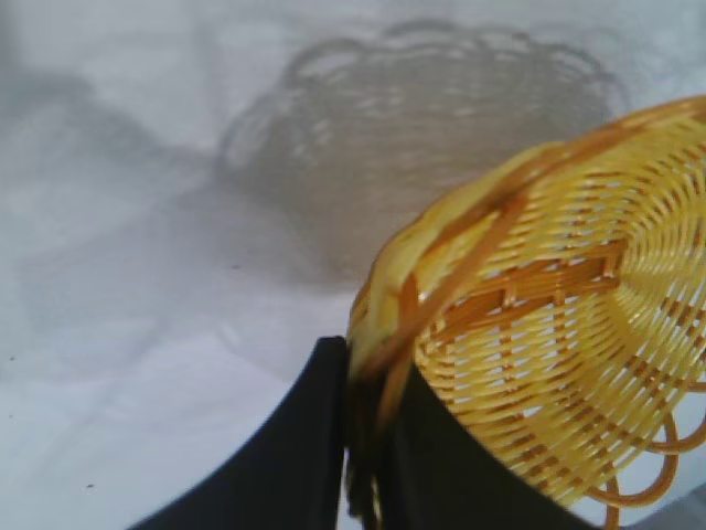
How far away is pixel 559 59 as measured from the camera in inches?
8.16

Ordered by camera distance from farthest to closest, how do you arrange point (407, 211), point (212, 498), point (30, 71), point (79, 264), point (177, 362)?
point (407, 211), point (177, 362), point (79, 264), point (30, 71), point (212, 498)

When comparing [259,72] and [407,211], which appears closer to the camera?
[259,72]

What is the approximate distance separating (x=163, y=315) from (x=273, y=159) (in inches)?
2.23

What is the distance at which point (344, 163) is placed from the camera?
0.595 feet

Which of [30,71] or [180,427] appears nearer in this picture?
[30,71]

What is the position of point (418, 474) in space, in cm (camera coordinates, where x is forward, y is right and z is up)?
(7.2, 0.7, -2.8)

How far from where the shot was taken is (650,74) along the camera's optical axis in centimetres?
23.3

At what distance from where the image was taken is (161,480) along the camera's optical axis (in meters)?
0.191

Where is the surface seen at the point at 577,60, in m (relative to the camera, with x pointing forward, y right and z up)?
(0.212, 0.080, 0.070)

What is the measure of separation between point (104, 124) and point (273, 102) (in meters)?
0.045

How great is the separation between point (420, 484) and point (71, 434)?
0.453 ft

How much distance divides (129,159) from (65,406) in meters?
0.075

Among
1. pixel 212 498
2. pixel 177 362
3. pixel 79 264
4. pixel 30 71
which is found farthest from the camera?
pixel 177 362

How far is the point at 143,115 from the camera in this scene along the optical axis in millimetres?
148

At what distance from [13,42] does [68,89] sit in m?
0.014

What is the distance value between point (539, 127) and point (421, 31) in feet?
0.211

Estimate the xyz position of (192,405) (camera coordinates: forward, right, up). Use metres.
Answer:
(0.187, -0.055, -0.051)

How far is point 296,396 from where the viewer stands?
9.4cm

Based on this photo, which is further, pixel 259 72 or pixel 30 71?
pixel 259 72

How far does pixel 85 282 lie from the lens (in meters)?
0.155

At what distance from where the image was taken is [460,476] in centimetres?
7.2

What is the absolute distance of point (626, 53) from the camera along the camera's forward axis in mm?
222
